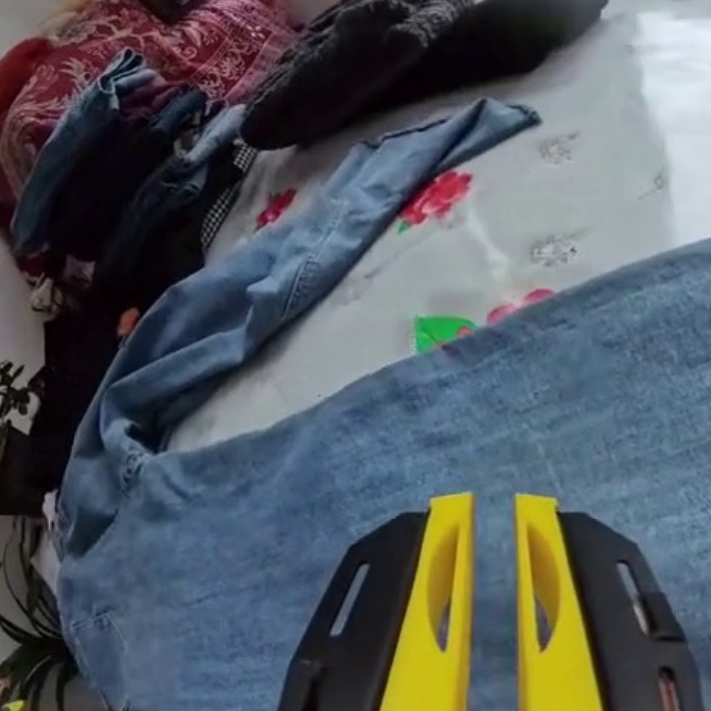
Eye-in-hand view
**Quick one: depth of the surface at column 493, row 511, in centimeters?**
21

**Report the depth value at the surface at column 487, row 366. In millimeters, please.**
264

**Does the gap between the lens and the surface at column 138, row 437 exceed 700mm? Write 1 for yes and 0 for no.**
0

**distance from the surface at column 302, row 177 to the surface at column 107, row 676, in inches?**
28

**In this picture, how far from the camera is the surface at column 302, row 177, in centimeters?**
65

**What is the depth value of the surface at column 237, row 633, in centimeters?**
29

